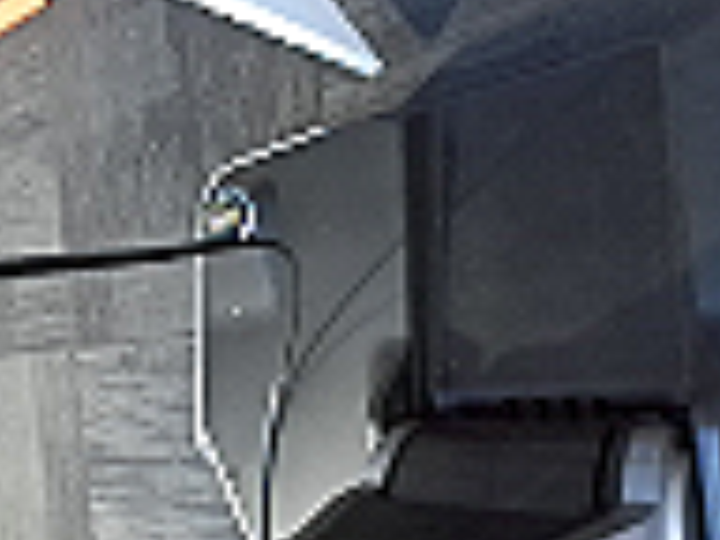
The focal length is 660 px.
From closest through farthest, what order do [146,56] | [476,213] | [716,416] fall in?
[716,416] < [476,213] < [146,56]

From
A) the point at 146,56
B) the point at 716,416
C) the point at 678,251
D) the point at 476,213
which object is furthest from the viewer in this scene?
the point at 146,56

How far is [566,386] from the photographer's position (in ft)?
1.440

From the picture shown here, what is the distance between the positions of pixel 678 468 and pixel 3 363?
131.0 cm

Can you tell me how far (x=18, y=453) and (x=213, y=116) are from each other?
2.632 ft

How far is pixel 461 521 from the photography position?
12.52 inches

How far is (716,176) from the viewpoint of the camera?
1.263ft

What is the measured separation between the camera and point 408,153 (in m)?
0.514

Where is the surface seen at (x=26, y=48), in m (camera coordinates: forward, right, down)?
(1.238, -0.628, -0.416)

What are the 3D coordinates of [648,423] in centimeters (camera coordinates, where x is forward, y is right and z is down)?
(35.5, 15.7, 8.4)

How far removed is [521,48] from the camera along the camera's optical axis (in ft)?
2.387

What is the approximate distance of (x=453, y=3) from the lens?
770 millimetres

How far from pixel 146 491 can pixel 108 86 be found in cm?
67.9

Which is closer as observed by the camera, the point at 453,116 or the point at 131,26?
the point at 453,116

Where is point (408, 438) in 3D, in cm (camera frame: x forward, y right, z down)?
(41.3, 3.1, 10.8)

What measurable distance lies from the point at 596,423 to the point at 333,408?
8.43 inches

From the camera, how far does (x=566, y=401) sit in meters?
0.437

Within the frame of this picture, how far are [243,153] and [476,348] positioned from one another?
57.3cm

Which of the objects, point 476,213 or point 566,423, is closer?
point 566,423

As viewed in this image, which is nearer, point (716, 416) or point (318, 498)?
point (716, 416)

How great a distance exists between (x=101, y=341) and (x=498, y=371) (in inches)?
33.57

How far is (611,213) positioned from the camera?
0.447 m

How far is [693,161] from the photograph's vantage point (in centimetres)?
39.3
